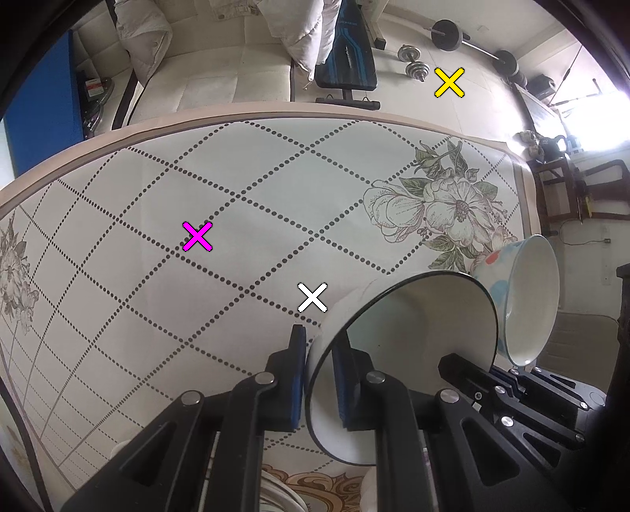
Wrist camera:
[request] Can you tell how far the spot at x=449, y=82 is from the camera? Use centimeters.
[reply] 104.0cm.
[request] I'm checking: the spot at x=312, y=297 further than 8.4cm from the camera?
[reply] Yes.
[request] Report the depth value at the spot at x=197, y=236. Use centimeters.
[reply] 15.6cm.
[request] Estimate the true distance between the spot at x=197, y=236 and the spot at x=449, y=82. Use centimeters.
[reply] 175.9cm.
